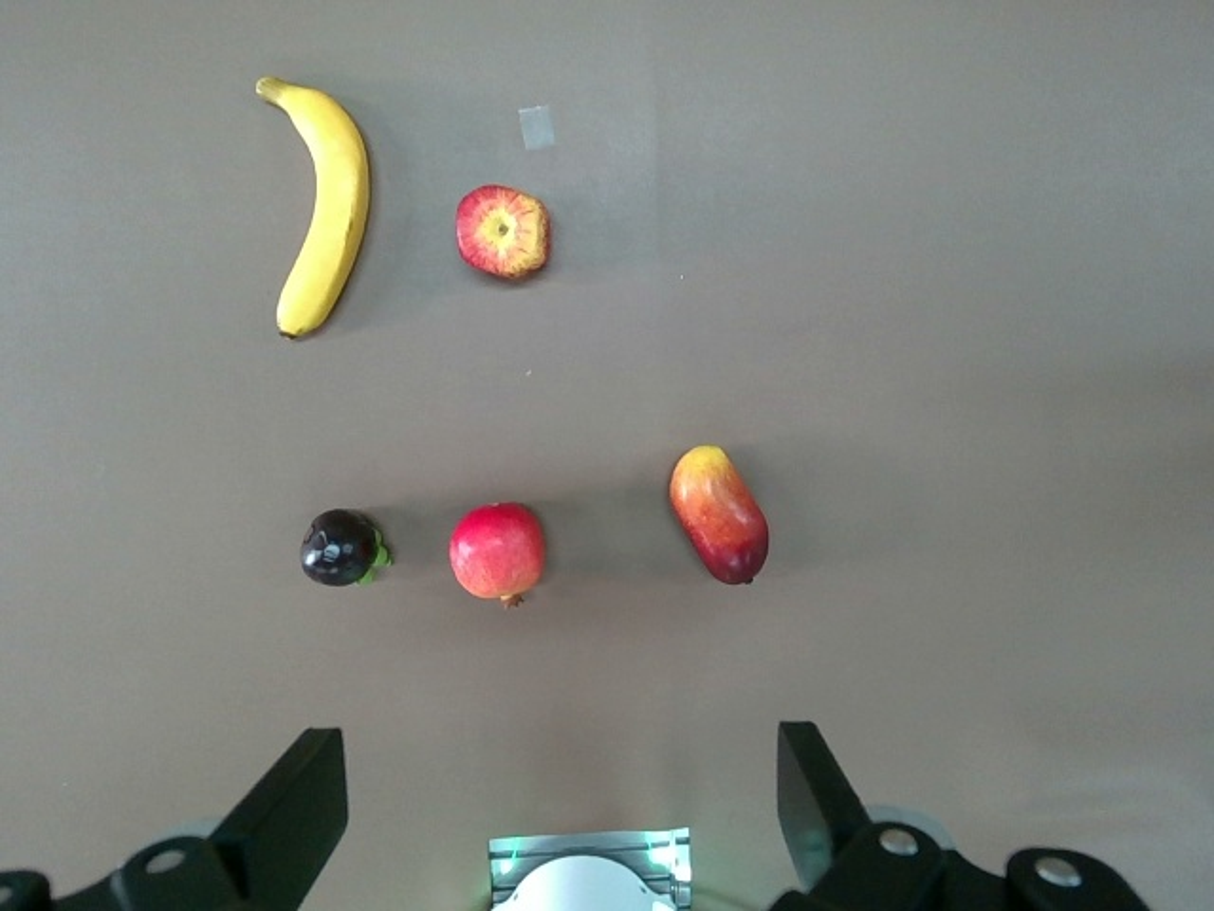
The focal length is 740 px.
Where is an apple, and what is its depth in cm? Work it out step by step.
Location: (505, 232)
Endpoints: (456, 232), (549, 232)
Apparent size = 549 − 456 = 93 px
Actual size ≈ 6.7 cm
Distance from the camera = focal length × actual size ÷ apparent size = 740 × 6.7 ÷ 93 = 53.3 cm
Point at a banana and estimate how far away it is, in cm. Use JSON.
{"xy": [329, 209], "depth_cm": 55.0}
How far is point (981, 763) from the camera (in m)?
0.705
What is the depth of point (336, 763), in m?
0.146
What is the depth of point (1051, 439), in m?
0.633
